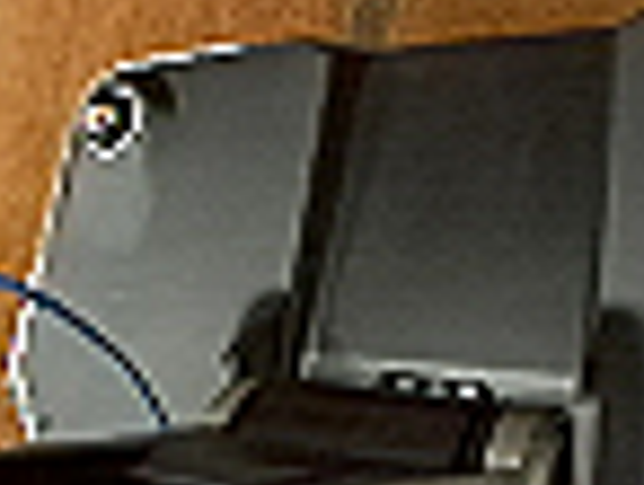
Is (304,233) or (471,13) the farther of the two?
(471,13)

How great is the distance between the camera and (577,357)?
1.345 feet

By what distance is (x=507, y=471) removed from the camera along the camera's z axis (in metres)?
0.32

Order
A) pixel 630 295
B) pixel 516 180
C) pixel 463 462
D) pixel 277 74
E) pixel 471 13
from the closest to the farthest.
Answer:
1. pixel 463 462
2. pixel 630 295
3. pixel 516 180
4. pixel 277 74
5. pixel 471 13

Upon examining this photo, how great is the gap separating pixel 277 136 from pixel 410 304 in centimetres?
14.9

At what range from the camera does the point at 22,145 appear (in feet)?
3.60

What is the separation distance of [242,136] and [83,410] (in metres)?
0.21

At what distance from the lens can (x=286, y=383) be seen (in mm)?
393

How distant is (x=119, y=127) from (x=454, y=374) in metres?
0.31

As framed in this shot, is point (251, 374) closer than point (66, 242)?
Yes

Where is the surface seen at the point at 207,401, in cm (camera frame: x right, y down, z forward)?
(-7.1, 10.0, 50.3)

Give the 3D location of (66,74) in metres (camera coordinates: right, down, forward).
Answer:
(-0.325, -0.214, 1.071)

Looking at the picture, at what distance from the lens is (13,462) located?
25.6 centimetres

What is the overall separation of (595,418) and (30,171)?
0.90 metres

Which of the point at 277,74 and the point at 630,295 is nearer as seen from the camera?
the point at 630,295

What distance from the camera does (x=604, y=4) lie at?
73.2 centimetres

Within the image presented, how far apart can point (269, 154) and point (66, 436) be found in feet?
0.78

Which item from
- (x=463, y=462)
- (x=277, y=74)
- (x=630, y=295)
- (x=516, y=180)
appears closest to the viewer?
(x=463, y=462)

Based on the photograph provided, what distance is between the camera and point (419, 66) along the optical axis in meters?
0.56

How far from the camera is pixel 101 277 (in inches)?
22.70

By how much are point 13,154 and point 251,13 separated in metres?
0.40

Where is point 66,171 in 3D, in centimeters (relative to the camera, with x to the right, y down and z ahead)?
(-19.0, -5.2, 62.2)

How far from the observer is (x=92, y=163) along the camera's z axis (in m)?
0.61
